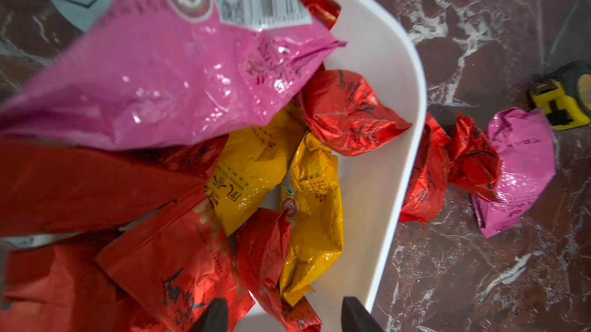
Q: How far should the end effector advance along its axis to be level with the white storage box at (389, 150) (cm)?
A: It's 8.1 cm.
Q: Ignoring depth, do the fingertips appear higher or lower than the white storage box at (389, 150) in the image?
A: The fingertips are lower in the image.
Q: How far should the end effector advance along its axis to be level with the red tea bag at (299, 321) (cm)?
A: It's 1.4 cm.
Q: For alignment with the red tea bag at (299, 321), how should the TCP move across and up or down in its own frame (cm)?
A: The sideways and vertical offset from the gripper's axis to the red tea bag at (299, 321) is 0.8 cm to the right and 3.2 cm down.
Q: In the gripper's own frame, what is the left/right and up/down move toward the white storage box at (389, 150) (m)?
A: You'd move 0.073 m to the right and 0.039 m up.
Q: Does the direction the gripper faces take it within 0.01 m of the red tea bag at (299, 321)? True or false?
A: False
